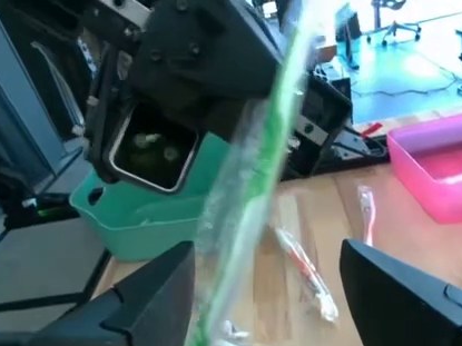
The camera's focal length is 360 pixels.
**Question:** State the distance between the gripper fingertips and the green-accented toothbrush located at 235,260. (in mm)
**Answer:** I estimate 25 mm.

